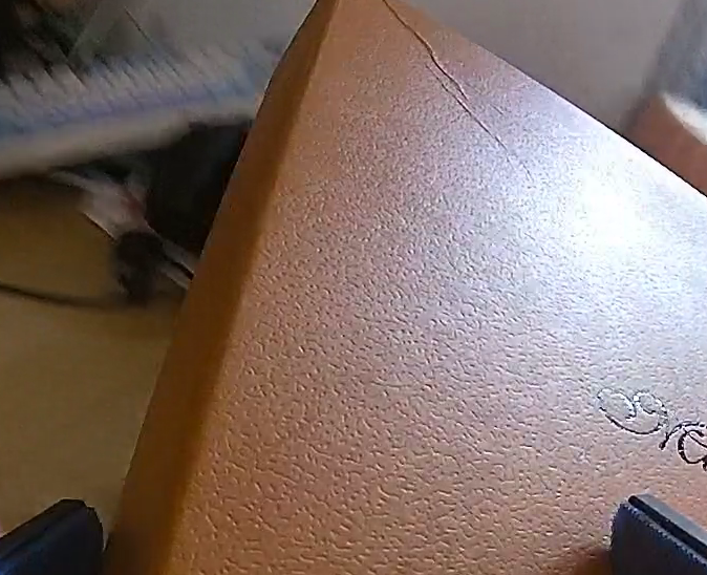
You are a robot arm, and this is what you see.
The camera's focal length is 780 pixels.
**Question:** Can you tell if point [304, 363] is closer to the camera than point [248, 530]? (Y/N)
**Answer:** N

**Question:** Any orange box in view? (Y/N)
**Answer:** Y

